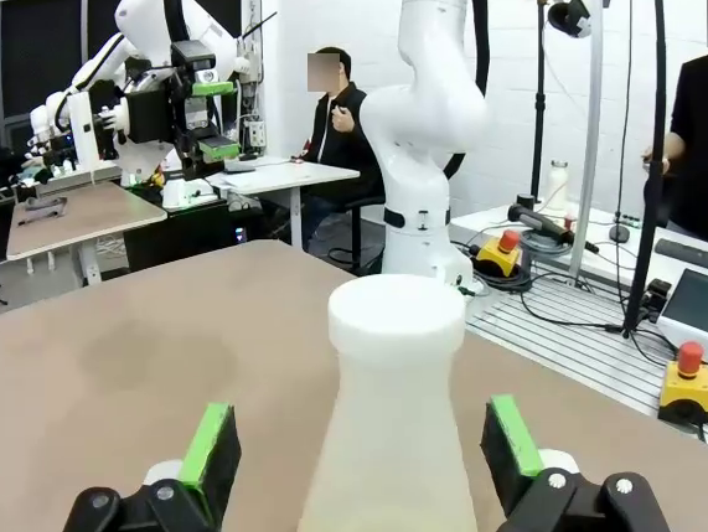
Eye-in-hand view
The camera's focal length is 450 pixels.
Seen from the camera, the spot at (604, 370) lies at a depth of 0.6 metres.
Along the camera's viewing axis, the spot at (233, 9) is 4.3 metres out.
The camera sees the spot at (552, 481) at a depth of 0.1 metres.
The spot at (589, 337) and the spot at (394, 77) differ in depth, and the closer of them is the spot at (589, 337).
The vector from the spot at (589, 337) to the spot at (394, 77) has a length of 2.9 metres.
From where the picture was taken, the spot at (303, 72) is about 3.9 metres away.
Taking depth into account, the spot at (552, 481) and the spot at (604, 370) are 0.6 metres apart.
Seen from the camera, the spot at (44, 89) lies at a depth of 3.1 metres.
